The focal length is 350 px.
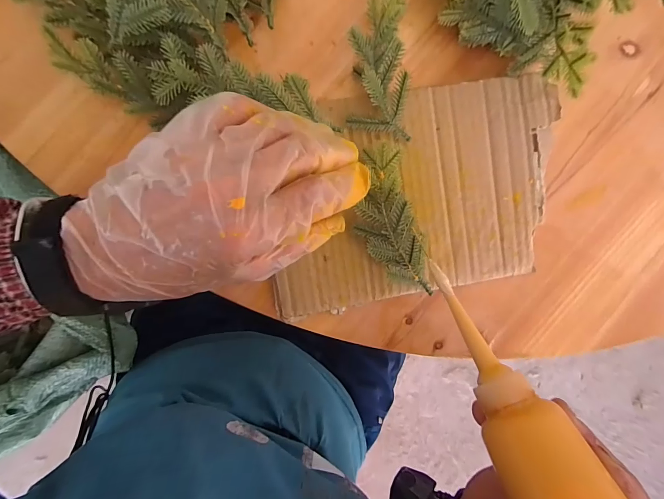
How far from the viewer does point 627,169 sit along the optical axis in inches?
12.49

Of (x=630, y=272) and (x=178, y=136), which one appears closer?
(x=178, y=136)

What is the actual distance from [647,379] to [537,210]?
4.293 feet

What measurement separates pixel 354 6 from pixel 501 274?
0.259 metres

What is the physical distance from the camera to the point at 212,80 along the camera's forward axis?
0.763ft

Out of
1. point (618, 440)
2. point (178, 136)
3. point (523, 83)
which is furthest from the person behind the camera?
point (618, 440)

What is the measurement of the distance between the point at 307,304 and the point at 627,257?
0.299 meters

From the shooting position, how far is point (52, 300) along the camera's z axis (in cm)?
17.8

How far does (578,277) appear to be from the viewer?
31.4 centimetres

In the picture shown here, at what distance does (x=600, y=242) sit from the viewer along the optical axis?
0.317 m

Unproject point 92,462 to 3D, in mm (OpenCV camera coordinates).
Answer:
(-150, 134, 217)

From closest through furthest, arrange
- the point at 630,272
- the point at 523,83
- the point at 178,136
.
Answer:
the point at 178,136 → the point at 523,83 → the point at 630,272

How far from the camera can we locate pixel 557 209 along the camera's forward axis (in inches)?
12.26

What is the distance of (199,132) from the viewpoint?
0.512 feet

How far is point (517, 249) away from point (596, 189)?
9.7cm

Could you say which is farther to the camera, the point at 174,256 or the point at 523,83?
the point at 523,83

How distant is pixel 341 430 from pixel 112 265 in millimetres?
343

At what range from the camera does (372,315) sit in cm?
29.9

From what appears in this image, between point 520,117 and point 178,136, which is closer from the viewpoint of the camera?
point 178,136

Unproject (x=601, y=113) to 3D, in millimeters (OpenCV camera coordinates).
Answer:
(243, -122, 312)

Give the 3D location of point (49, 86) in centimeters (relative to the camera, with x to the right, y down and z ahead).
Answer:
(-21.4, -12.3, 26.2)

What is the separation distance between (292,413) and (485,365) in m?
0.237

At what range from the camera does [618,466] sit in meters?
0.171
